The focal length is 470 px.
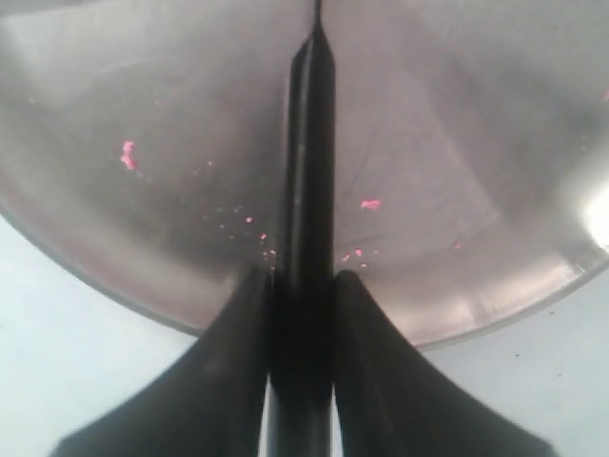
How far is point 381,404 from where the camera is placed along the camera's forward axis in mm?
69

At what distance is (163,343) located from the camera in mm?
166

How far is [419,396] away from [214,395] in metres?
0.030

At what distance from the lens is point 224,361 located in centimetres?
8.0

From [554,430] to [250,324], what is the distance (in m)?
0.153

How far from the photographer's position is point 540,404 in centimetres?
18.0

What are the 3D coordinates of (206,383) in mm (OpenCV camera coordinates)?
(-15, 27, 73)

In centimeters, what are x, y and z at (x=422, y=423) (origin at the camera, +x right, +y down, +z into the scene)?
(1.6, 2.9, 6.2)

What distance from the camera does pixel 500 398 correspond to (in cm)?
17.9

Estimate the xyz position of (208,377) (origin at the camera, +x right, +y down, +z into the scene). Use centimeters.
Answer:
(-1.5, 2.7, 7.5)

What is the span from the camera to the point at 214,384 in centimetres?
7.3

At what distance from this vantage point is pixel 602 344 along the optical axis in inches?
6.96

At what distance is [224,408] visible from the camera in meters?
0.068

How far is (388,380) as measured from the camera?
2.95 inches
